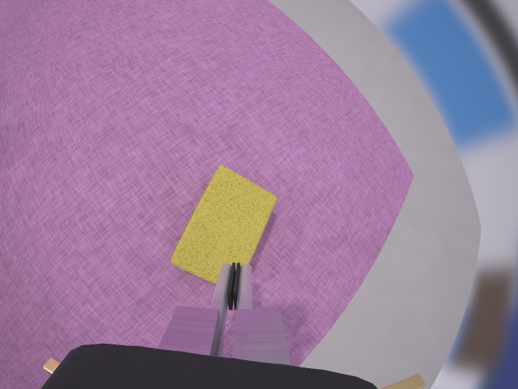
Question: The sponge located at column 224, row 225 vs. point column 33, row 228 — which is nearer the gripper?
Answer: The sponge located at column 224, row 225

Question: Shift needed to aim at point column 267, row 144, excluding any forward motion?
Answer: Right 0.028 m / up 0.085 m

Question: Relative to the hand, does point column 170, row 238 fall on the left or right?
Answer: Left

